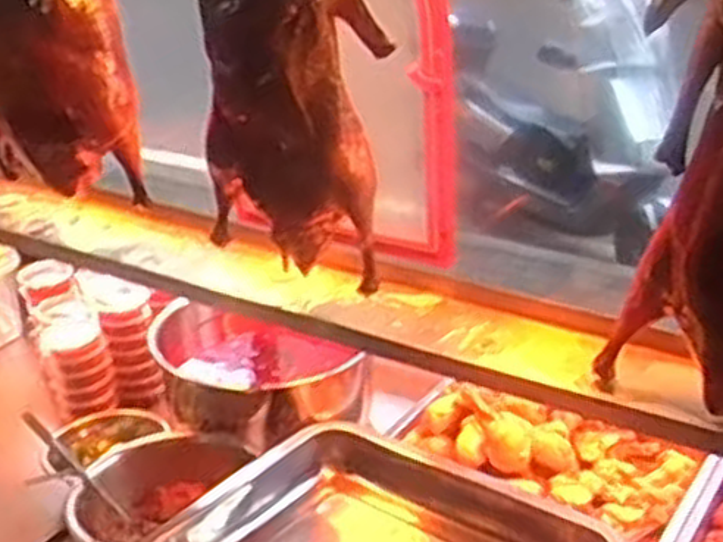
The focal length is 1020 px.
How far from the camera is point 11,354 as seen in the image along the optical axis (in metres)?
1.629

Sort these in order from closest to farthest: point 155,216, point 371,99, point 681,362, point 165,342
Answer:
1. point 681,362
2. point 155,216
3. point 165,342
4. point 371,99

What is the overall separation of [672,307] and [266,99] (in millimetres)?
348

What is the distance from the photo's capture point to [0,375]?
163.2 cm

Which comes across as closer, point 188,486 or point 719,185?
point 719,185

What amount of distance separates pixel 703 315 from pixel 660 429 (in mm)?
90

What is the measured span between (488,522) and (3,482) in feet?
3.222

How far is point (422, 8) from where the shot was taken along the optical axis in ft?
3.874

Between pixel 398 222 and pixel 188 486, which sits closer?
pixel 188 486

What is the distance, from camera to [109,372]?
137.8 cm

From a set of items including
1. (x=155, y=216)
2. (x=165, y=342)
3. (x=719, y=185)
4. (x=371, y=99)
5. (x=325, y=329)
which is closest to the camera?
(x=719, y=185)

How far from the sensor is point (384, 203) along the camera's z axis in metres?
1.598

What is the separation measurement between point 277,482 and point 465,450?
221mm

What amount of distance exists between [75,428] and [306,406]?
0.270 meters

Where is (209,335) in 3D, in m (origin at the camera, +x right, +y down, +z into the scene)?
(-0.181, 0.079, 1.286)

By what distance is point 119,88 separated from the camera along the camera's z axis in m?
0.985

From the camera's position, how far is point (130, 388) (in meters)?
1.385

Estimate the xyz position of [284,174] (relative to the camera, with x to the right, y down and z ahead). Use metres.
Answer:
(-0.060, -0.077, 0.843)

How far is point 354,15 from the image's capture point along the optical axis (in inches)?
31.25

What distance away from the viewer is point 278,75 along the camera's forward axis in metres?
0.796

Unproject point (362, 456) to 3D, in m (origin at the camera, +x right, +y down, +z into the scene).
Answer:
(0.002, 0.190, 1.056)

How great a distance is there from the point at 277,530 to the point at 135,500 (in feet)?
0.688

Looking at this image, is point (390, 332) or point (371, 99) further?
point (371, 99)
